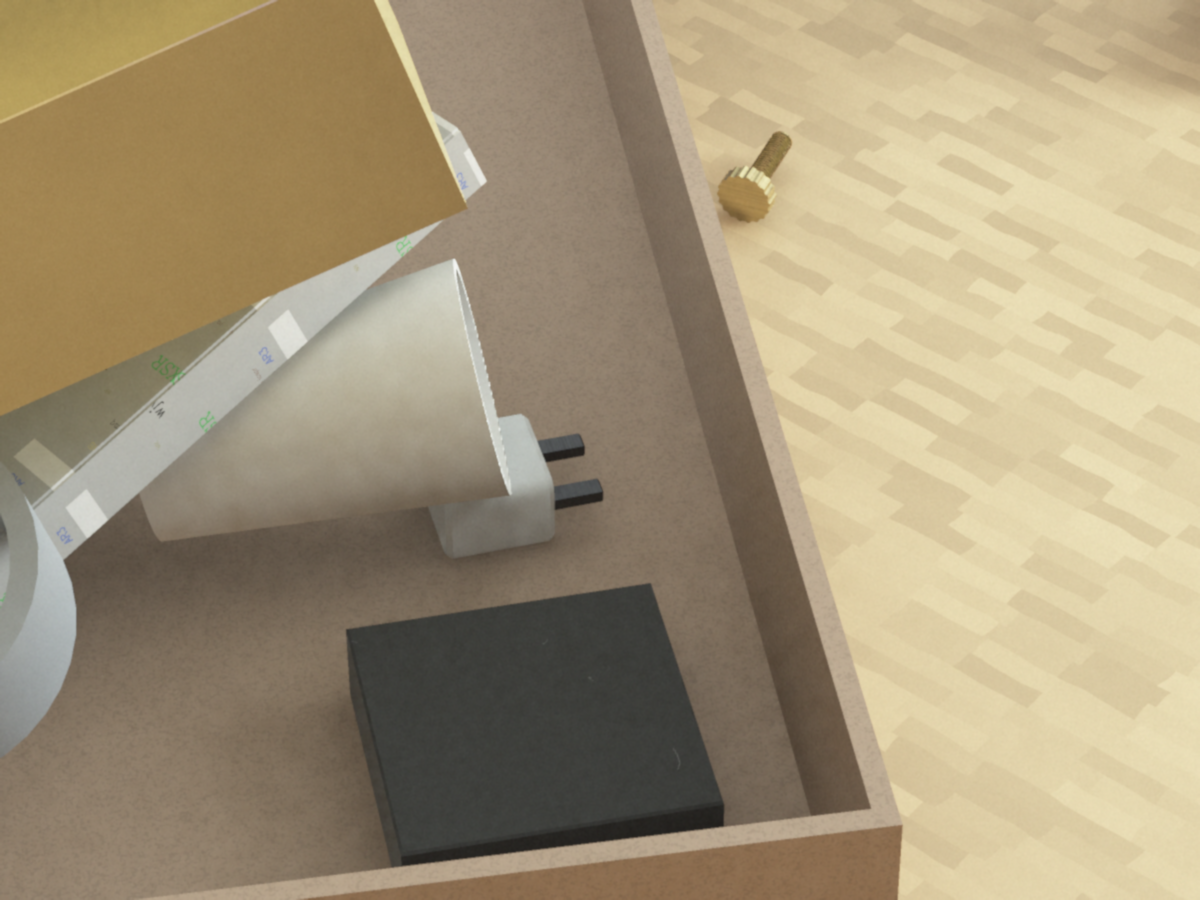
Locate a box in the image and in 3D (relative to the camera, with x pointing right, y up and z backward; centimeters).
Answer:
(529, 728), at (-2.0, -7.8, -109.8)

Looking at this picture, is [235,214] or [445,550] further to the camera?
[445,550]

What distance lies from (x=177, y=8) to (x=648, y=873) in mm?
328

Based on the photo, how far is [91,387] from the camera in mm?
1119

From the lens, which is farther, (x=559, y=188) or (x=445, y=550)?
(x=559, y=188)

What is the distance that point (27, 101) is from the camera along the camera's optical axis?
118.1 cm

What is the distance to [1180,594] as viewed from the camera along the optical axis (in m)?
1.18

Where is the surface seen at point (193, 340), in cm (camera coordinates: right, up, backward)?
(-11.6, 3.1, -111.7)

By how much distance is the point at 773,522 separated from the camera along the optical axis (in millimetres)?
1119

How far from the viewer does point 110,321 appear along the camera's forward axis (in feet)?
3.29

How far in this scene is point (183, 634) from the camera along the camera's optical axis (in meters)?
1.17

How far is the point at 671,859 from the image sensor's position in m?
1.00

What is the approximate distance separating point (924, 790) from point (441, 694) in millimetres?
142

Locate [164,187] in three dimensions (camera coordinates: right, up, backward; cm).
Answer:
(-11.1, 6.7, -99.2)

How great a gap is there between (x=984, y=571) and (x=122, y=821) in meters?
0.27

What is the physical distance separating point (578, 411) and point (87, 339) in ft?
0.89

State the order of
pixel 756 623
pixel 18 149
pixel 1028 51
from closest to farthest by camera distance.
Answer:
pixel 18 149 < pixel 756 623 < pixel 1028 51

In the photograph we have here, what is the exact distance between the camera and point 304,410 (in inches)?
44.56
